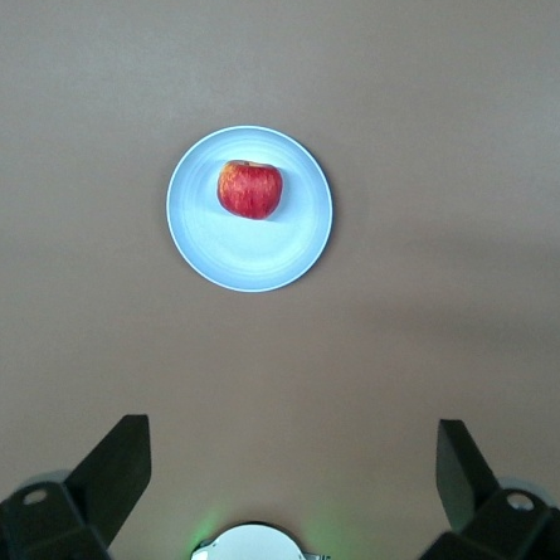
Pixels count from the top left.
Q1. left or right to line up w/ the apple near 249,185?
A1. Left.

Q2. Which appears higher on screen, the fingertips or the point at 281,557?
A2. The fingertips.

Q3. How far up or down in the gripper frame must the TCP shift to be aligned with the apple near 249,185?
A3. 11.4 centimetres up.

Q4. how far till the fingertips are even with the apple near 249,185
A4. About 37.5 centimetres.

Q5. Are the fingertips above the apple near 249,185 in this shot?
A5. No.

